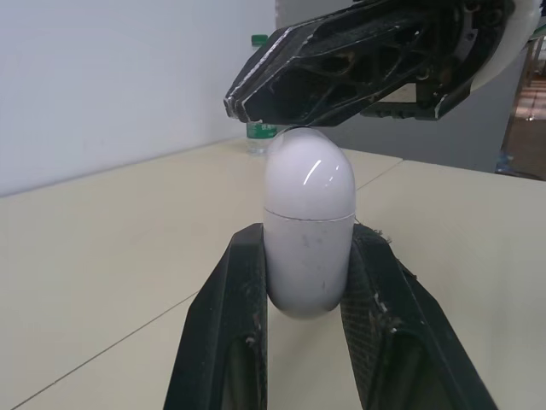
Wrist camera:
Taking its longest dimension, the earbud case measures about four centimetres.
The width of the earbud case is two centimetres.
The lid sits seven centimetres from the camera.
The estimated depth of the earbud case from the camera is seven centimetres.
